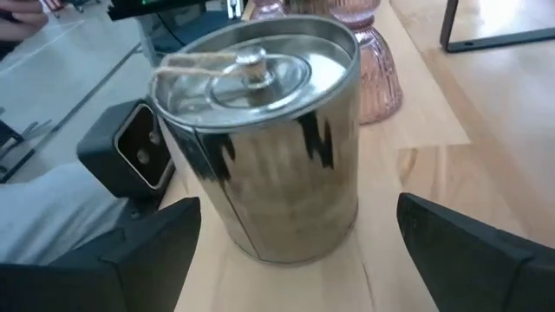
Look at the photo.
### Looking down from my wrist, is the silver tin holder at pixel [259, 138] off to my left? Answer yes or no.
yes

